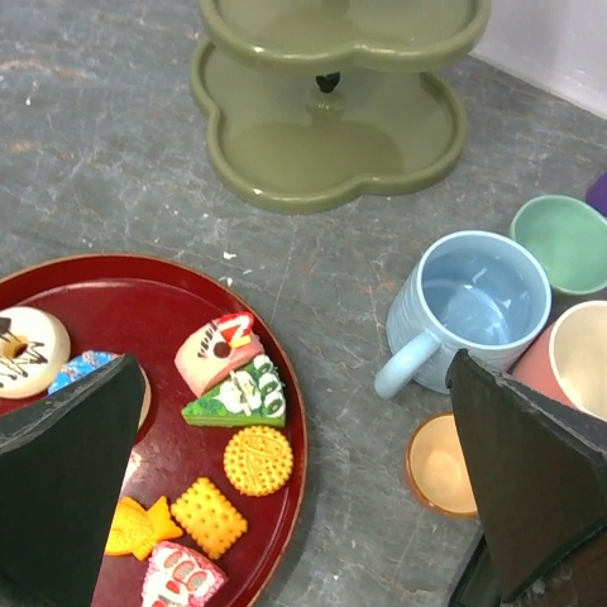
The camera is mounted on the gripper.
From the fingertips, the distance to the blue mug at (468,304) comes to 32.0 cm.
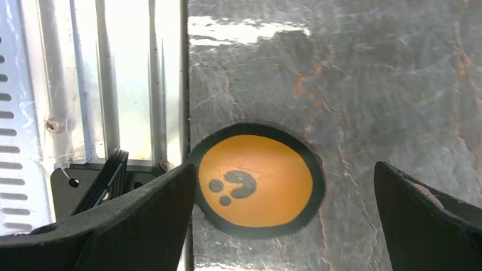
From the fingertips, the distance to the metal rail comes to 13.2 cm.
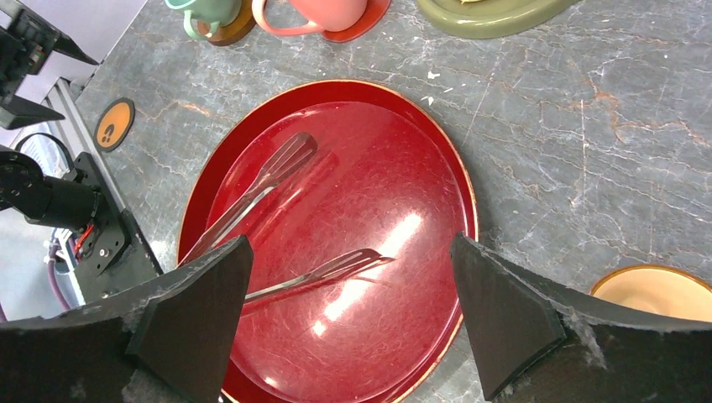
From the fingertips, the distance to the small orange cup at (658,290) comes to 16.6 cm.
